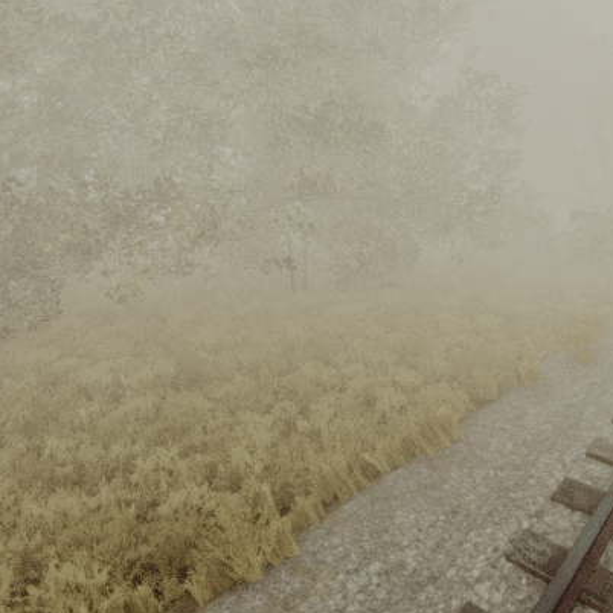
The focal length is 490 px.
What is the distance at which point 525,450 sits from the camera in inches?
232

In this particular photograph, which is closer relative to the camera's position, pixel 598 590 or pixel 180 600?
pixel 598 590

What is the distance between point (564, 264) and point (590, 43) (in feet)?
39.4

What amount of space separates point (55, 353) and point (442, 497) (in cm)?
752

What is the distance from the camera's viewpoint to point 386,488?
212 inches

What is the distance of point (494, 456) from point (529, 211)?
1706 cm

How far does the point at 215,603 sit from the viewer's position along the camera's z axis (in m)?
4.29

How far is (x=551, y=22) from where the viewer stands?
95.8 feet

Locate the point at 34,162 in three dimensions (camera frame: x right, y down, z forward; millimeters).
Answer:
(-7287, -3936, 13071)

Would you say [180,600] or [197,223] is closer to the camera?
[180,600]

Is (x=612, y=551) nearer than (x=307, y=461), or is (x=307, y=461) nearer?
(x=612, y=551)

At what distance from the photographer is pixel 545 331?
1089 centimetres

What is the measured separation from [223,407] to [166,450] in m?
1.48

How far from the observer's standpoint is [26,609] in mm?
4178

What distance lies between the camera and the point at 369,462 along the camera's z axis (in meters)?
6.24

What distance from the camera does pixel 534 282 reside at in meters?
14.8

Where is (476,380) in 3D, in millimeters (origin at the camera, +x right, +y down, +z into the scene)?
(2683, 1113, 7747)

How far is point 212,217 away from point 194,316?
2537 mm

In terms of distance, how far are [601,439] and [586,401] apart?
135cm

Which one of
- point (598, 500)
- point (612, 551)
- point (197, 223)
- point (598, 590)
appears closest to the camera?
point (598, 590)

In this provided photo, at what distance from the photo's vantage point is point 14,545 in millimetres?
4987

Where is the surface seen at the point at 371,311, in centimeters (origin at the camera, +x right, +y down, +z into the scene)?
(175, 7, 1300)

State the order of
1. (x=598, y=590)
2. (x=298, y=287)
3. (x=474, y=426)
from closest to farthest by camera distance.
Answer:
(x=598, y=590) < (x=474, y=426) < (x=298, y=287)
